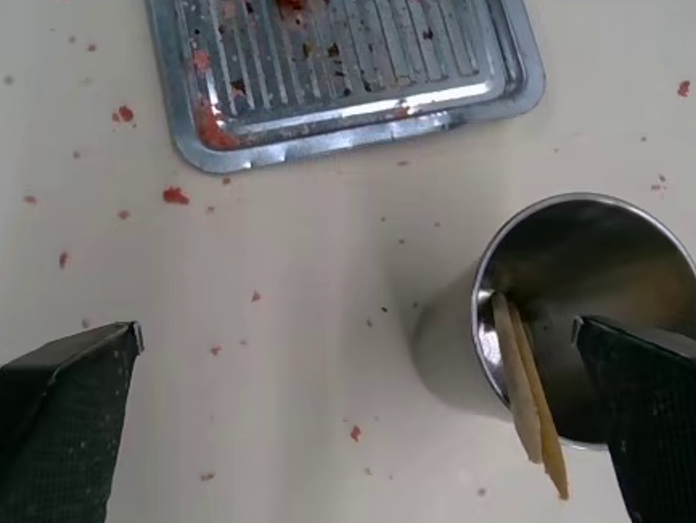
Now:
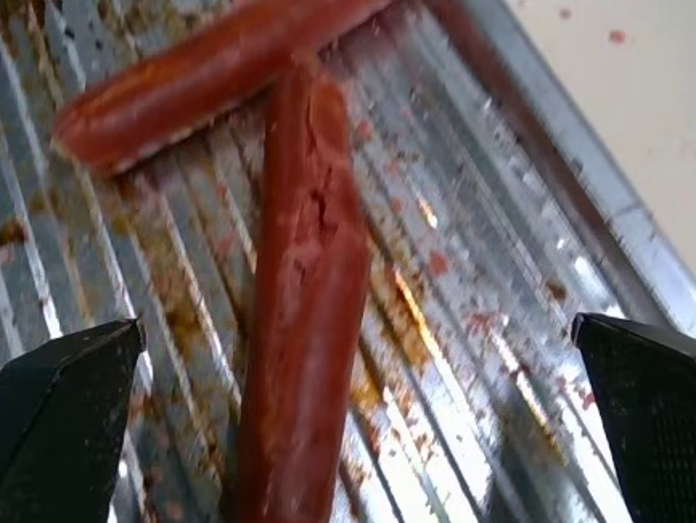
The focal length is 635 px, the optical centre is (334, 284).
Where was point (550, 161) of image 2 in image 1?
out of view
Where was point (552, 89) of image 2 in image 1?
out of view
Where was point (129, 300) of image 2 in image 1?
out of view
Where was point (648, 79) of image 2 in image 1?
out of view
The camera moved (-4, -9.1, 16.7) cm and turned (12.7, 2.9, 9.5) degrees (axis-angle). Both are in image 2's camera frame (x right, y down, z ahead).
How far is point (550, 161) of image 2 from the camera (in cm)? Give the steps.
Match in image 1: out of view, so can't triangulate
Depth ≈ 14.6 cm
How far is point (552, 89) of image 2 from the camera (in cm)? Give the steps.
Match in image 1: out of view, so can't triangulate
Depth ≈ 15.5 cm
